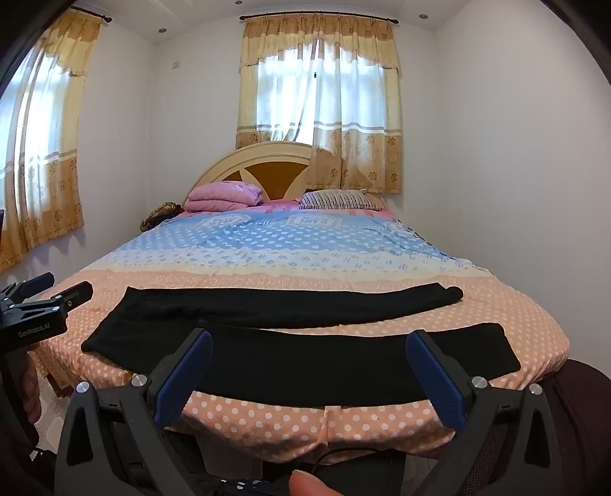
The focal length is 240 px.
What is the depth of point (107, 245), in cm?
149.9
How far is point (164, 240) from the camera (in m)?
1.016
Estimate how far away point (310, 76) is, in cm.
159.7
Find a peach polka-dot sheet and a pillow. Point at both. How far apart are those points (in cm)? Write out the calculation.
Peach polka-dot sheet: at (272, 433), depth ~ 24.8 cm
Pillow: at (325, 198), depth ~ 170.5 cm
Gap in the image plane ~ 71.4 cm
Depth gap = 170.5 - 24.8 = 145.7 cm
Straight-line distance = sqrt(gap in the image plane**2 + depth gap**2) = sqrt(71.4**2 + 145.7**2) = 162.3 cm
